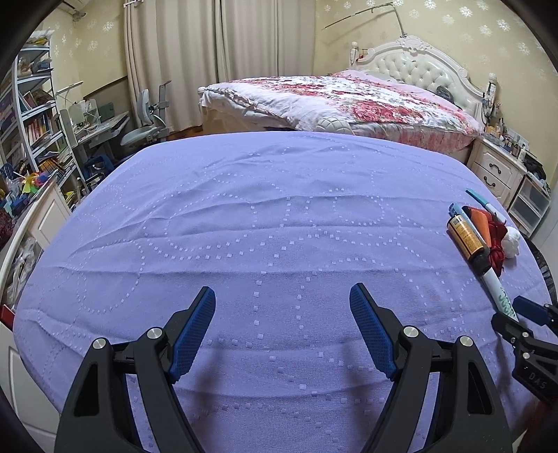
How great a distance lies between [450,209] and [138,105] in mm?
2251

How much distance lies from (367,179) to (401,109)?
73.1cm

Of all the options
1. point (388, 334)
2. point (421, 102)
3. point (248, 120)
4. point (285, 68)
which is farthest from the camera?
point (285, 68)

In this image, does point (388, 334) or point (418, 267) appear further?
point (418, 267)

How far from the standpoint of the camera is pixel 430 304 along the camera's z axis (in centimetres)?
13.5

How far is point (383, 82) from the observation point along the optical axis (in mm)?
1517

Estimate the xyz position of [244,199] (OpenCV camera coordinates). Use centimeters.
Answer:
(-4.0, -3.8, 23.0)

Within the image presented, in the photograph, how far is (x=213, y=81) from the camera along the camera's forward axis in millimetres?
1997

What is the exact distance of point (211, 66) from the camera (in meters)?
1.837

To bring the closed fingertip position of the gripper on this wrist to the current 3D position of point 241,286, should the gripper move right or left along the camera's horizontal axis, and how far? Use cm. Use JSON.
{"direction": "left", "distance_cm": 2.9}

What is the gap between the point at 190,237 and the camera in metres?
0.190

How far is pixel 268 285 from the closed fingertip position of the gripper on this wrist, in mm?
26

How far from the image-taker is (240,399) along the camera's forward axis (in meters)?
0.098

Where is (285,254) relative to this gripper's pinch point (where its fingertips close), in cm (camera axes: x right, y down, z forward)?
(0.3, -1.8, 4.4)

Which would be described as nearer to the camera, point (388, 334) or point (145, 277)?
point (388, 334)

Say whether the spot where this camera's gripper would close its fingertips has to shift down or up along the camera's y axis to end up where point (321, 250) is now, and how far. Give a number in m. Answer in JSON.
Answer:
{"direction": "up", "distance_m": 0.021}

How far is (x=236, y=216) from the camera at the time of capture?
210 mm

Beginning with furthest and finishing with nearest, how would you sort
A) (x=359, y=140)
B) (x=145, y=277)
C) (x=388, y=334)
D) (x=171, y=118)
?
(x=171, y=118) > (x=359, y=140) > (x=145, y=277) > (x=388, y=334)

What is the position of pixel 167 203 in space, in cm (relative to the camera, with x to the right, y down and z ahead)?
(-13.7, -3.7, 23.1)

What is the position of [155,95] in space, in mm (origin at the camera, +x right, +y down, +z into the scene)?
(-1455, -1598, 1760)

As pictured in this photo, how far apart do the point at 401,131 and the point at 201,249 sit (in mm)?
753

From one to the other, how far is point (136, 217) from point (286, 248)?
0.611ft

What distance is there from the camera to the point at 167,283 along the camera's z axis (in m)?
0.154

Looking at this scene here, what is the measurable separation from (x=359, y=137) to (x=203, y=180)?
30.7 centimetres

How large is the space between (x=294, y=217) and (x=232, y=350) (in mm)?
133

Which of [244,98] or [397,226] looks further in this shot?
[244,98]

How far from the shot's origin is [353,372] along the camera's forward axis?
0.108 m
